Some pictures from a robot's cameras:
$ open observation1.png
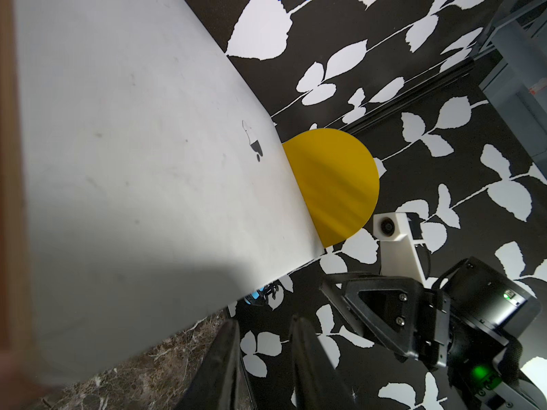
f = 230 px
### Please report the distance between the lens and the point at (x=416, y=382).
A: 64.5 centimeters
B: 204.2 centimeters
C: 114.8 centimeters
A

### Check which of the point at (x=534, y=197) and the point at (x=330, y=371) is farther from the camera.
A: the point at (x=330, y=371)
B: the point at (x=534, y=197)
B

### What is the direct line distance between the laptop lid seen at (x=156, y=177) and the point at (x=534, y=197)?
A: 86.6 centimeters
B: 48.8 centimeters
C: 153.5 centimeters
A

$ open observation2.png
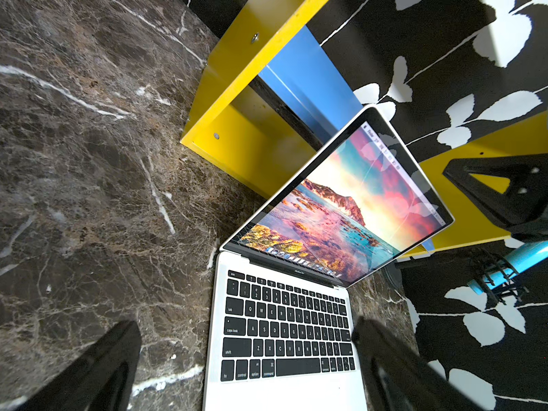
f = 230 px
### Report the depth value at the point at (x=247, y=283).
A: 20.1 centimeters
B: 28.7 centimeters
B

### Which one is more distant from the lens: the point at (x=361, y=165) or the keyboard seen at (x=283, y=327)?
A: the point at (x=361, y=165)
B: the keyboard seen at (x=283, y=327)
B

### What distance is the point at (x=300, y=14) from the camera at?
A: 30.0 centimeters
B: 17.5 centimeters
B

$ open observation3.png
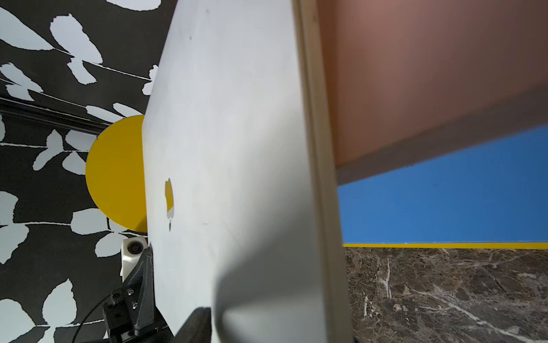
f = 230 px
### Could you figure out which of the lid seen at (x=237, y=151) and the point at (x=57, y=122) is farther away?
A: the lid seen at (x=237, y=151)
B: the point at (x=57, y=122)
B

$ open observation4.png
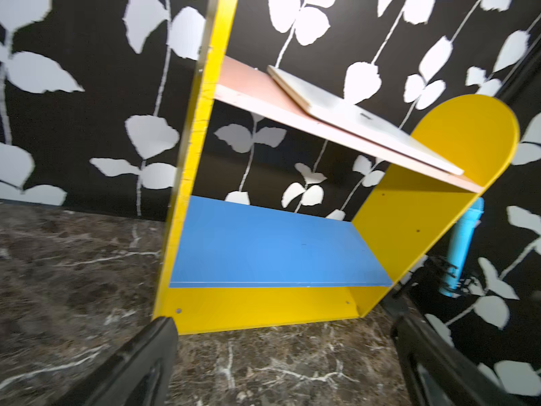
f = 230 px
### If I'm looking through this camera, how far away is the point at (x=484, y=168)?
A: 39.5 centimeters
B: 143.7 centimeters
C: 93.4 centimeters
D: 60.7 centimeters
A

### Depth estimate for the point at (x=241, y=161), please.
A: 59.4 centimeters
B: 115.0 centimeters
A

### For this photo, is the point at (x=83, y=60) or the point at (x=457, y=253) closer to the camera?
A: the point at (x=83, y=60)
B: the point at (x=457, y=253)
A

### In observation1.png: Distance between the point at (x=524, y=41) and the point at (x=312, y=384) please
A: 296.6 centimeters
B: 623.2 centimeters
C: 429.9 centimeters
A

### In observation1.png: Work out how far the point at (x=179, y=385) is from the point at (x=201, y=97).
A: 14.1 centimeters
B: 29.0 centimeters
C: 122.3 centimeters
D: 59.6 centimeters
D

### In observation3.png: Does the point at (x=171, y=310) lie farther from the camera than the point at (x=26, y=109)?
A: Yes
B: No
B

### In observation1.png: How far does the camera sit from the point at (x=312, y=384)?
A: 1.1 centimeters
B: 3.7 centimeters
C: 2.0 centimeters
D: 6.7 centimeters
D

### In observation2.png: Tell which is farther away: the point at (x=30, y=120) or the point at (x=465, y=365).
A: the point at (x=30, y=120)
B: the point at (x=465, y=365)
B

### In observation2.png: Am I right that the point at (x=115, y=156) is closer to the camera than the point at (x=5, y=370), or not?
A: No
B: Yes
A

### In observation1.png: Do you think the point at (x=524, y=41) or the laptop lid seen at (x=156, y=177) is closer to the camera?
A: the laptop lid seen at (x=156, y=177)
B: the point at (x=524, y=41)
A

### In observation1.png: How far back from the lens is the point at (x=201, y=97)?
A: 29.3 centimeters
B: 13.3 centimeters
B

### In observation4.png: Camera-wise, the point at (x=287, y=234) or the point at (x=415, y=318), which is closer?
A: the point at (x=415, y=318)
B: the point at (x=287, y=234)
A

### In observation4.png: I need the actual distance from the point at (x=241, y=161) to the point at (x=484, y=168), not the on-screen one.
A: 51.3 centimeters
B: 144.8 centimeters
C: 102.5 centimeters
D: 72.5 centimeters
A

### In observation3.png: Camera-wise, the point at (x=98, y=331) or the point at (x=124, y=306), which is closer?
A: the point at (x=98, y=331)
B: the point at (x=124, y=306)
B

